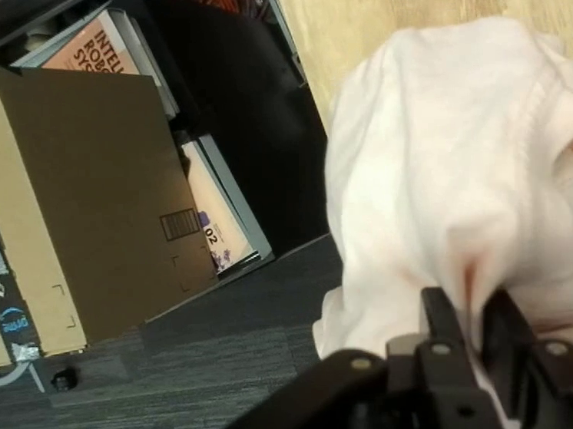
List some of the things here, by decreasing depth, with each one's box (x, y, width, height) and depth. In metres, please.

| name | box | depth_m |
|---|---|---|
| book | [181, 140, 76, 134] | 0.881 |
| book | [197, 134, 76, 125] | 0.870 |
| book | [42, 9, 137, 108] | 0.860 |

